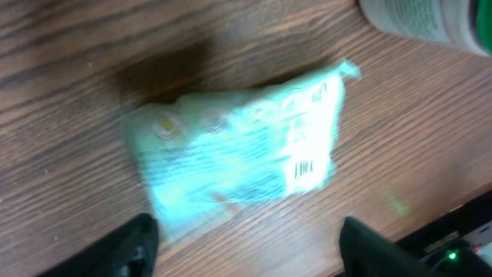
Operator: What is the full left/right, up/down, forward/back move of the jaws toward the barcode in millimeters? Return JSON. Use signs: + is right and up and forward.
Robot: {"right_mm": 32, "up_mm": 0, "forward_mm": 44}
